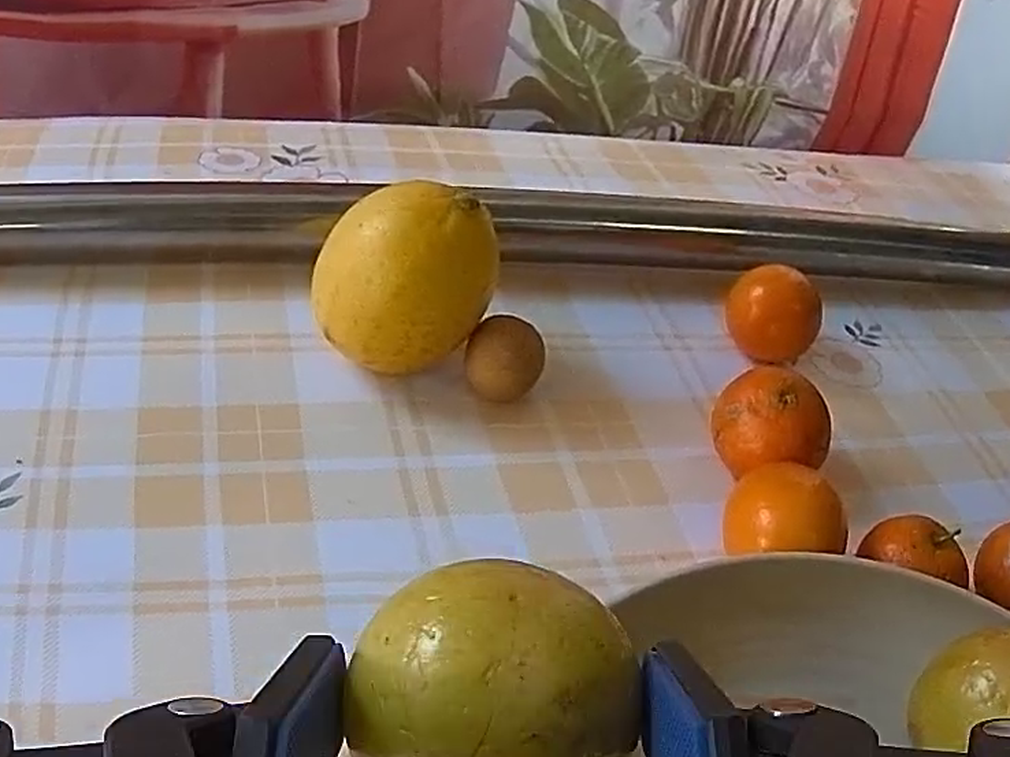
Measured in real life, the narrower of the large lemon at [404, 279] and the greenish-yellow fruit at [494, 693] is the greenish-yellow fruit.
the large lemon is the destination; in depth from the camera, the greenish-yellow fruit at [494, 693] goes farther
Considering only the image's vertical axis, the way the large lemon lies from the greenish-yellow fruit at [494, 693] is up.
